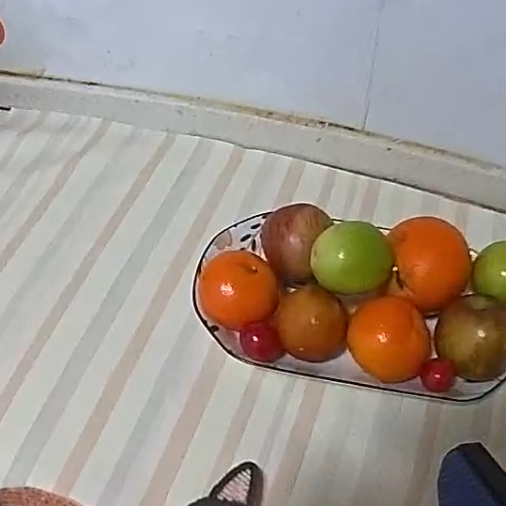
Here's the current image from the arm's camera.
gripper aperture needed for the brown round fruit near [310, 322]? Close to 5.1 centimetres.
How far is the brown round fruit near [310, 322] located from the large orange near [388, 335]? Looks like 5.6 centimetres.
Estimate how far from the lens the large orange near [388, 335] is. The depth is 38.6 centimetres.
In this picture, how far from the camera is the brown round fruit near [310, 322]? The brown round fruit near [310, 322] sits about 40.1 centimetres away.
